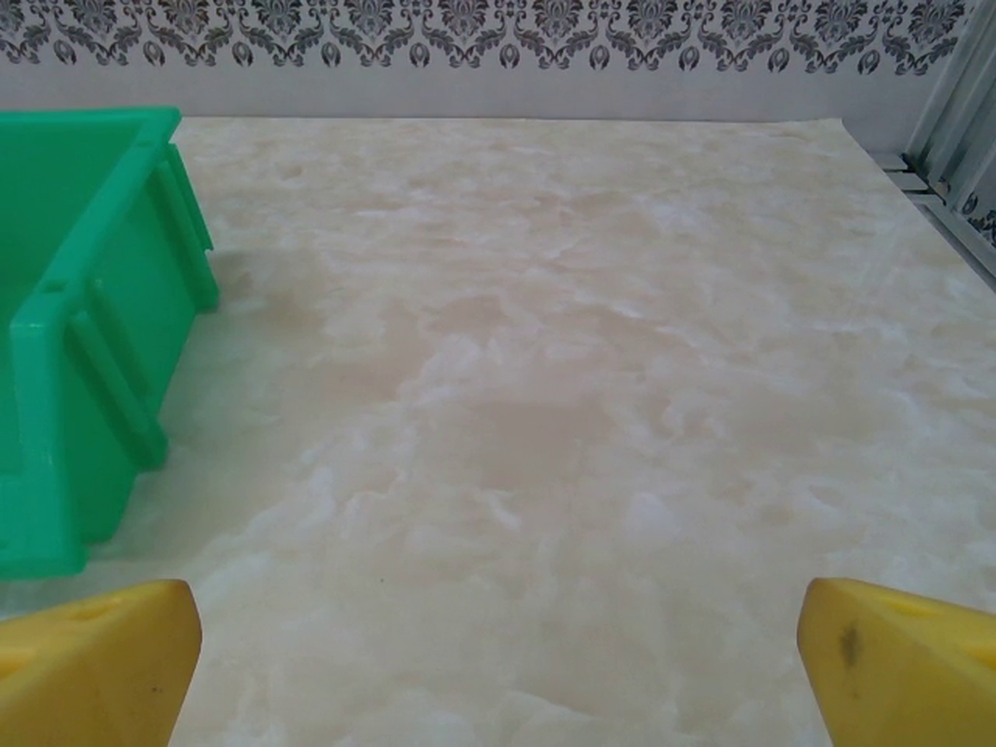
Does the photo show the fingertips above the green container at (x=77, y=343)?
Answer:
no
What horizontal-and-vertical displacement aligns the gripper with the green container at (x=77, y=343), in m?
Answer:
0.115 m left, 0.010 m up
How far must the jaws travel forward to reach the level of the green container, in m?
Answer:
0.085 m
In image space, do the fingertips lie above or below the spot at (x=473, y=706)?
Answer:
above
